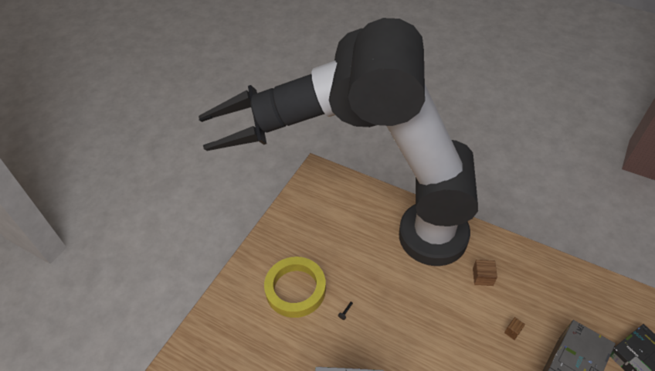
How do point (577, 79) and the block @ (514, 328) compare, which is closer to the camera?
the block @ (514, 328)
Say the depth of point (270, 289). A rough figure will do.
about 92cm
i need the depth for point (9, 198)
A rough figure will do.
about 177cm
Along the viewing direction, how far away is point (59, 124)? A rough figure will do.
about 253cm
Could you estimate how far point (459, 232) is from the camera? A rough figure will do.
about 97cm
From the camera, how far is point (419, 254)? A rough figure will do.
about 95cm
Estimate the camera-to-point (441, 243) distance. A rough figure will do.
about 95cm
